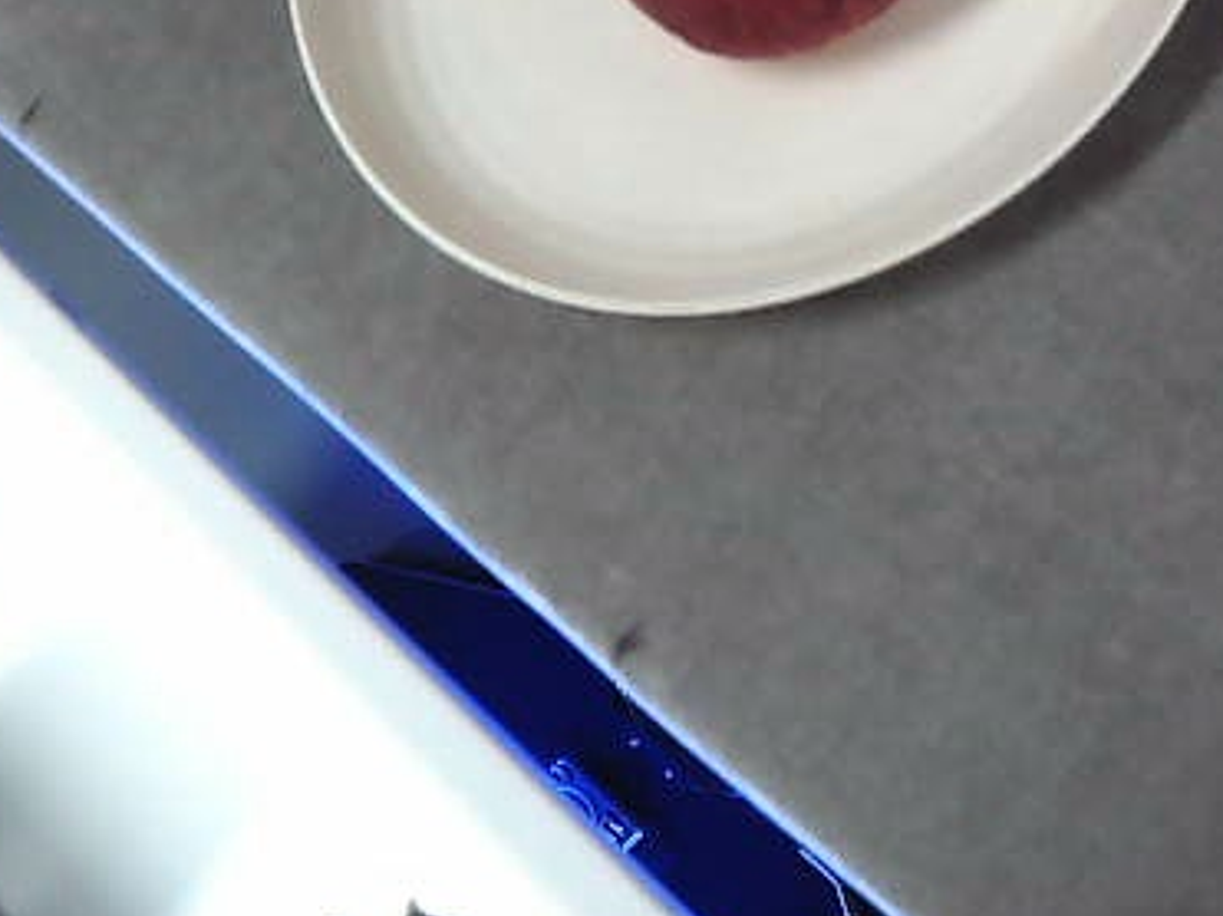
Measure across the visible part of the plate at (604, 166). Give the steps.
Physical span ≈ 17.2 cm
Opposite edges: (318, 97), (1115, 97)
Span in pixels = 1115 - 318 = 797 px
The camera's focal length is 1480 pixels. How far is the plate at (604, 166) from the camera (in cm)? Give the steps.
Distance from the camera = focal length * physical span / span in pixels = 1480 * 17.2 / 797 = 31.9 cm
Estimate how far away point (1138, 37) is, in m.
0.288
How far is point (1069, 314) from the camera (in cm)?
30.6
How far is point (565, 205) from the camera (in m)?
0.343
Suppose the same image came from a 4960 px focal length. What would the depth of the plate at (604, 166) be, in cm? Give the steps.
Distance from the camera = focal length * physical span / span in pixels = 4960 * 17.2 / 797 = 107.0 cm
